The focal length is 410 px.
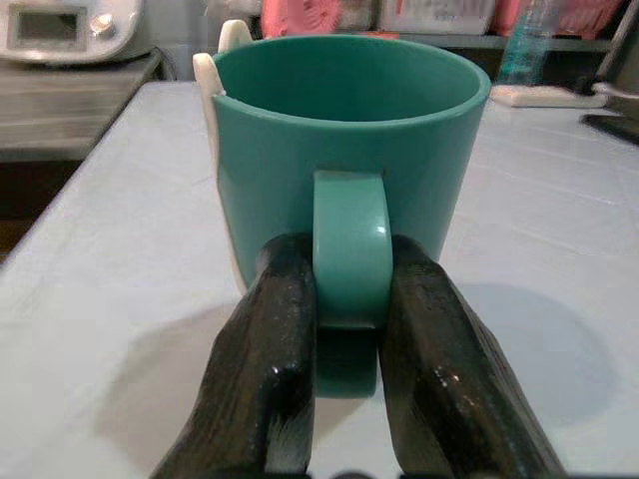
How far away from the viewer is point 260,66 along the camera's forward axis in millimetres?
146

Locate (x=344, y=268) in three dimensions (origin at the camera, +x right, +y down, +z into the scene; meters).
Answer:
(0.005, 0.006, 0.072)

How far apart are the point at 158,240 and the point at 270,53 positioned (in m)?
0.15

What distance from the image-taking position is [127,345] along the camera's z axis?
181mm

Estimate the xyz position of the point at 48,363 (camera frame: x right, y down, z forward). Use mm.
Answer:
(-113, 54, 170)

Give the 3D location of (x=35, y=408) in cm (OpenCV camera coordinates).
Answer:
(-10.6, 6.6, 15.3)

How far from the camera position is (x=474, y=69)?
11.5 centimetres

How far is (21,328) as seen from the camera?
18.6cm

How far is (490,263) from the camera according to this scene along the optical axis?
257 mm

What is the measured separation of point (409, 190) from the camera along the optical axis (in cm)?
9.5

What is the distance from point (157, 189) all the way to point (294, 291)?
0.27 m

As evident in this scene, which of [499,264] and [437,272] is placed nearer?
[437,272]

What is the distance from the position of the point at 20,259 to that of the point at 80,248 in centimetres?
3.0

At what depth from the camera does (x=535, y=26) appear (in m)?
0.73

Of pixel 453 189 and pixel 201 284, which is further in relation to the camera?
pixel 201 284

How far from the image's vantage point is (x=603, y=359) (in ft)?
0.65

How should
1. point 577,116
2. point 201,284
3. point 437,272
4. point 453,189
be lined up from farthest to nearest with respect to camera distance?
point 577,116
point 201,284
point 453,189
point 437,272

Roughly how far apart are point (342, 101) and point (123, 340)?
0.467 ft

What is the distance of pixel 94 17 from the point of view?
668 millimetres

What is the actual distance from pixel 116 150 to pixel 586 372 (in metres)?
0.38

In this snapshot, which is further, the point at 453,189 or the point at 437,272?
the point at 453,189

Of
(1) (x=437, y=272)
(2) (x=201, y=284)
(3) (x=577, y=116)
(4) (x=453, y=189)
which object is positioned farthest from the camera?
(3) (x=577, y=116)

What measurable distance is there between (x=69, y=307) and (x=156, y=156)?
0.629 ft
